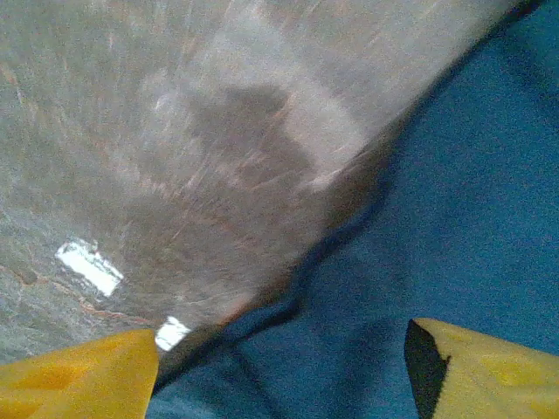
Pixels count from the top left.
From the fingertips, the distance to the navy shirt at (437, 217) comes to 2.5 in.
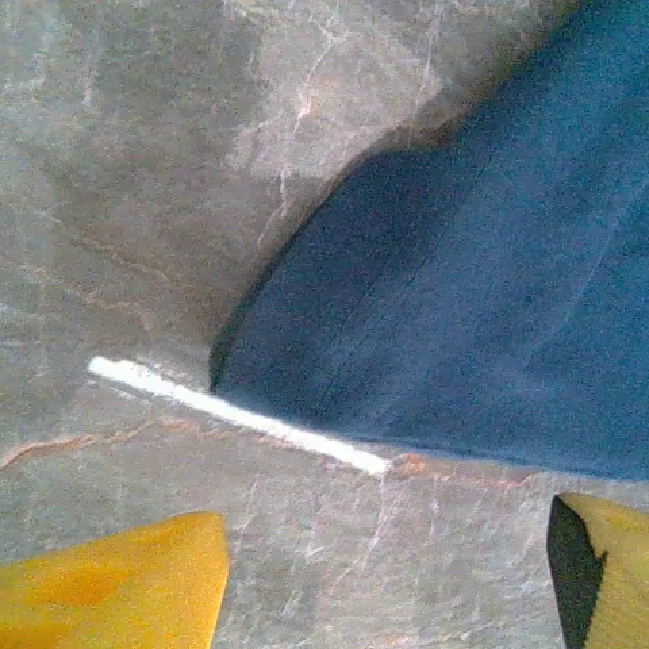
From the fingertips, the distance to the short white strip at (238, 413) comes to 2.3 in.
